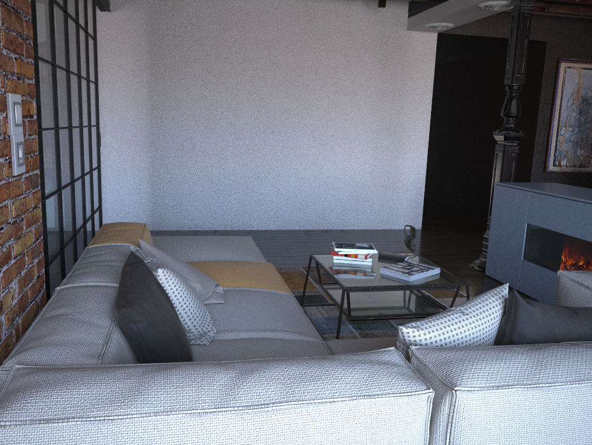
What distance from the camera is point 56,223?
3.23 m

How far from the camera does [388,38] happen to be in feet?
20.9

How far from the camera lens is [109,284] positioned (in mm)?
2043

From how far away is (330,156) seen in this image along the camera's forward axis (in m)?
6.49

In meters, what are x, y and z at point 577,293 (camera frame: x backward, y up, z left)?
(-2.33, -0.31, -1.22)

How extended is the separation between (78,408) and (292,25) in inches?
222

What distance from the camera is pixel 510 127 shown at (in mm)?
4801

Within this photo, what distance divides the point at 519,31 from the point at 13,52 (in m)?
4.22

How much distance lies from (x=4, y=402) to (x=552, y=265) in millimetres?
3790

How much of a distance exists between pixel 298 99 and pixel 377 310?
3.68 m

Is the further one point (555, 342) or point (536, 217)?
point (536, 217)

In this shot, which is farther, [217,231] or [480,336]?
[217,231]

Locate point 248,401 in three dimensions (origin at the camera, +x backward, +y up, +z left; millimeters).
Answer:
(-1234, -414, 111)

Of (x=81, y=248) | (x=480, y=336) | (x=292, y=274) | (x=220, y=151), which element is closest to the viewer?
(x=480, y=336)

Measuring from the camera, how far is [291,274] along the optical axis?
4568 millimetres

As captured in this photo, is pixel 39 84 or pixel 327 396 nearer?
pixel 327 396

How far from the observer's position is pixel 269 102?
6.22 metres

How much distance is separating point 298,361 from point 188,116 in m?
5.06

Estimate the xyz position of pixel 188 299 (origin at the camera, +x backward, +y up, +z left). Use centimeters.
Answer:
(-208, -30, 42)

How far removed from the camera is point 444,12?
18.1ft

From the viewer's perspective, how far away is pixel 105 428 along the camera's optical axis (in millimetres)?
1141

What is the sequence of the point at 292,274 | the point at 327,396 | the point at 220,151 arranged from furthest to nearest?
the point at 220,151
the point at 292,274
the point at 327,396

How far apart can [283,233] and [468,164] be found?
12.8 feet
